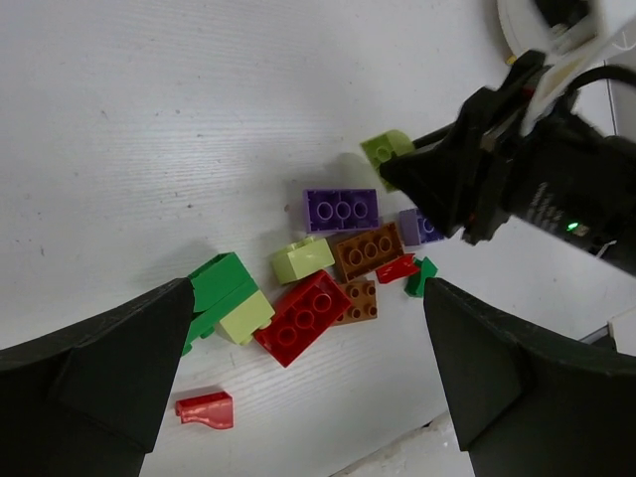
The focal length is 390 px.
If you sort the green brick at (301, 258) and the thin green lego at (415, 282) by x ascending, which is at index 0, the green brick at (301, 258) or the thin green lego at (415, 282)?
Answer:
The green brick
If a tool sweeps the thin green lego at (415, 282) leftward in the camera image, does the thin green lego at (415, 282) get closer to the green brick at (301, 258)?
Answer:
Yes
